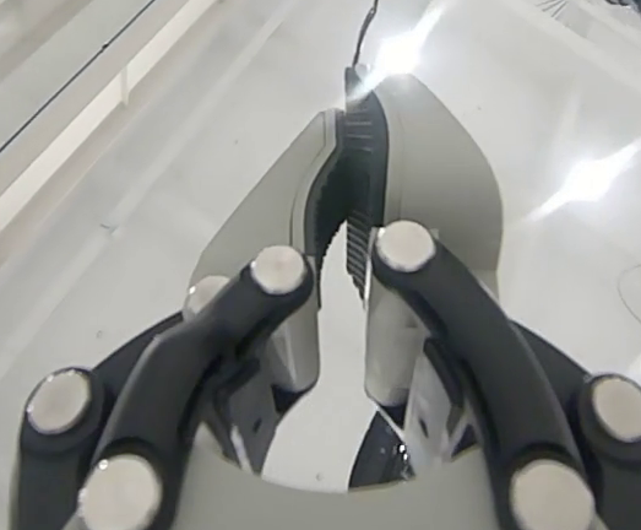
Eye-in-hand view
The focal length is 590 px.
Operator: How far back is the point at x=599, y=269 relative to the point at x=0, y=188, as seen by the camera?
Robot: 0.84m
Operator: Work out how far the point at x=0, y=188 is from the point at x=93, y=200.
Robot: 0.54m
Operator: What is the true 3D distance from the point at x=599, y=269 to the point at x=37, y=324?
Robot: 3.40m
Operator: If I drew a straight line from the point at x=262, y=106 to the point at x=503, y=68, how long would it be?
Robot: 1.72m
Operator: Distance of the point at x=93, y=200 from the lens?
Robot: 3.44m
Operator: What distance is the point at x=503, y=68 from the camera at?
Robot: 3.92m
